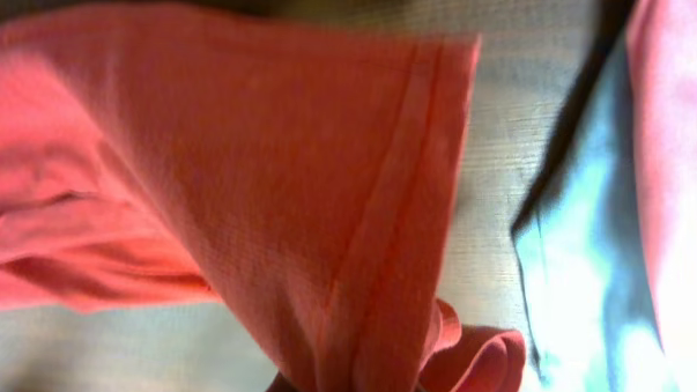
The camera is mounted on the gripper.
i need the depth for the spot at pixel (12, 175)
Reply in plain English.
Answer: The spot at pixel (12, 175) appears at a camera distance of 21.1 centimeters.
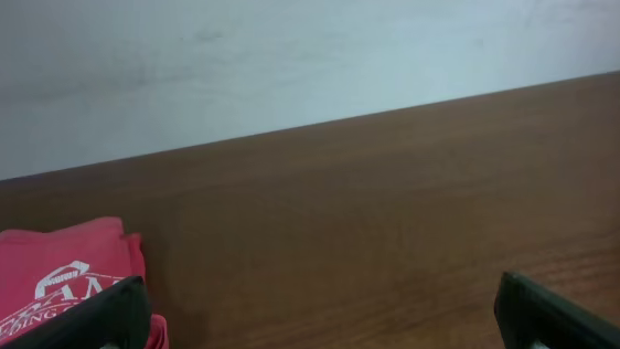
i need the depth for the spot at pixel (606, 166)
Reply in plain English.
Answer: The spot at pixel (606, 166) appears at a camera distance of 41.6 centimeters.
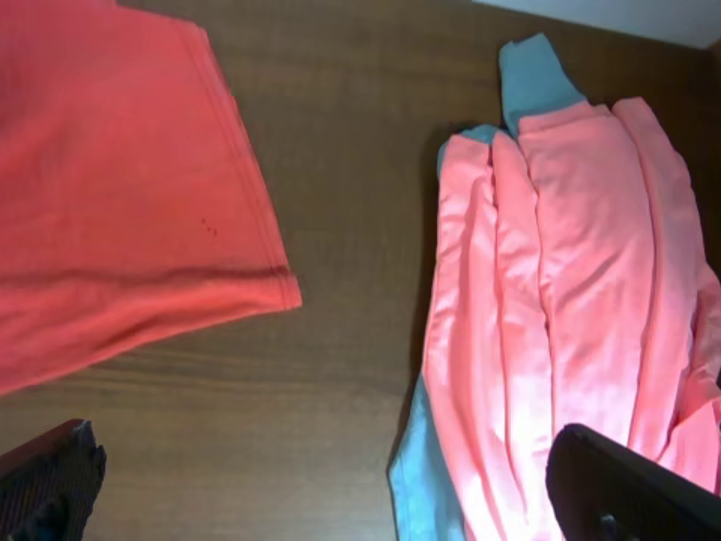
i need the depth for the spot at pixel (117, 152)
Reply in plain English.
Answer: The spot at pixel (117, 152) appears at a camera distance of 40.0 centimeters.
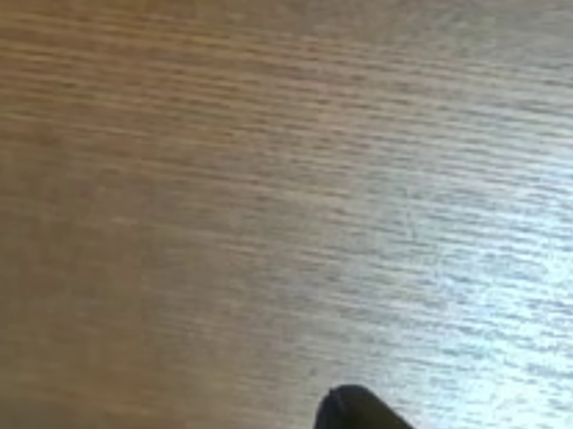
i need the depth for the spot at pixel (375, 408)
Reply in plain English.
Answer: The spot at pixel (375, 408) appears at a camera distance of 8.9 centimeters.
